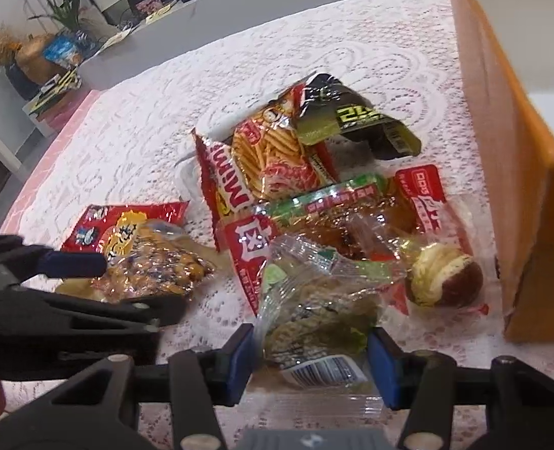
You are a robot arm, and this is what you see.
distance camera to point [430, 45] (inches): 13
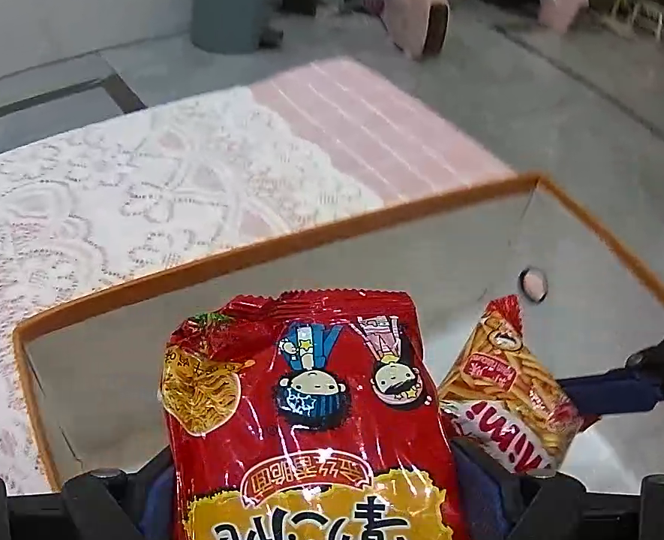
distance camera to point [226, 36] (inches): 62
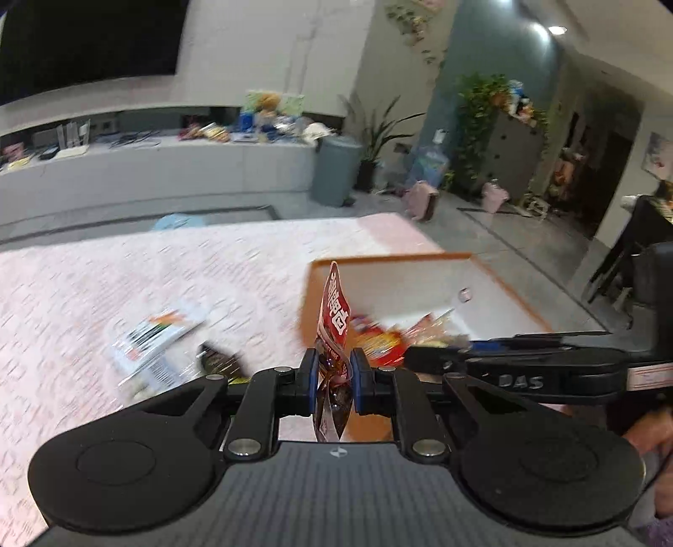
distance camera to point [152, 206] (inches): 58
